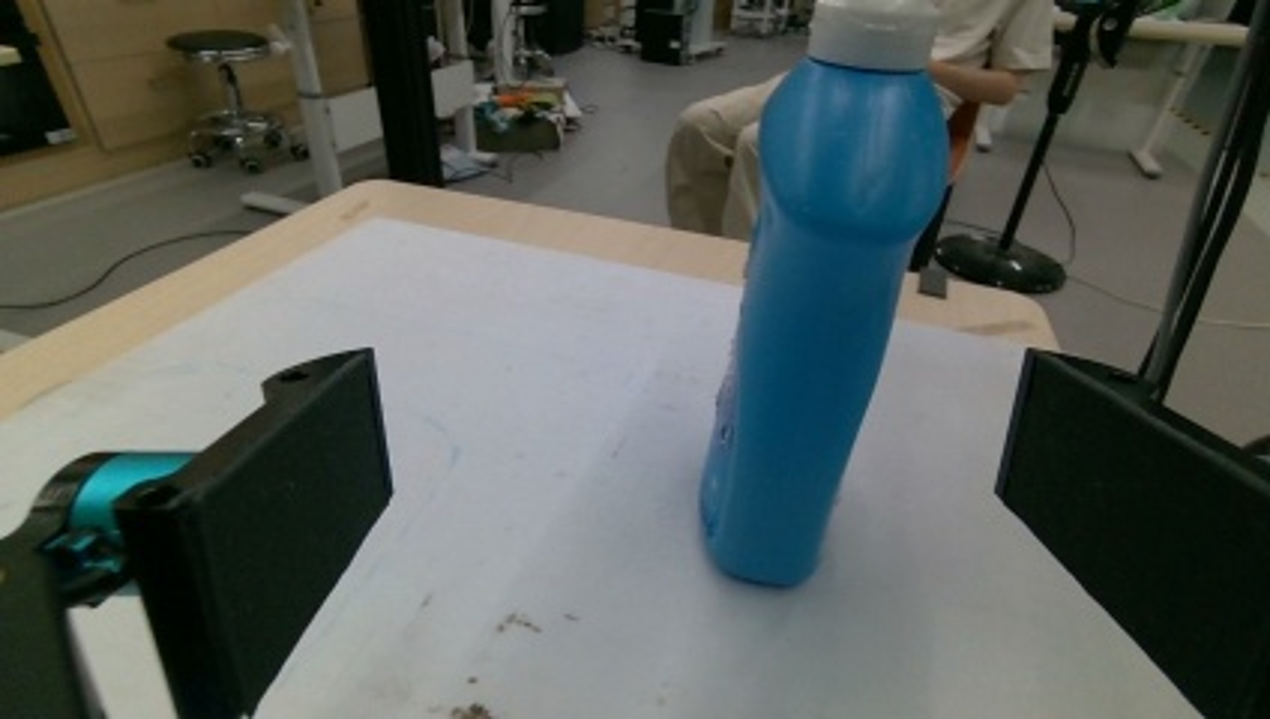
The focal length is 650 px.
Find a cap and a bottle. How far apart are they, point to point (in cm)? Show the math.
Cap: at (870, 34), depth ≈ 16.3 cm
Bottle: at (852, 133), depth ≈ 16.0 cm
Difference across the image ≈ 2.7 cm
Depth difference = 16.3 − 16.0 = 0.3 cm
Total distance = √(difference across the image² + depth difference²) = √(2.7² + 0.3²) = 2.7 cm
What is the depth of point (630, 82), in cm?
358.7
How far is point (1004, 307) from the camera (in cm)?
46.8
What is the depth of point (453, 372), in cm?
33.9
